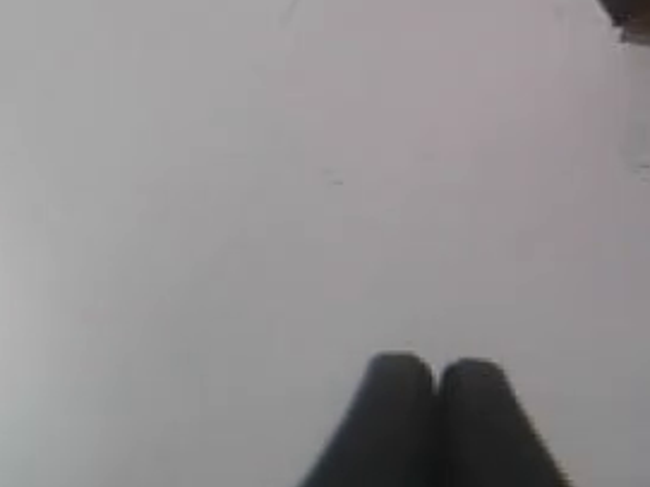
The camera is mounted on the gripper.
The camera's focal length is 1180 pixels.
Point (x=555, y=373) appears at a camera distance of 39.9 centimetres.
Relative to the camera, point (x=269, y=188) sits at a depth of 51.7 centimetres.
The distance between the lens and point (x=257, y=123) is 54.3 centimetres.
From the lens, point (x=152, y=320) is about 51.5 centimetres away.
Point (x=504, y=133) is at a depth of 46.1 centimetres.
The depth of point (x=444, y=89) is 49.0 centimetres.
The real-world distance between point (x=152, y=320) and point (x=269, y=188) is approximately 7.4 centimetres.
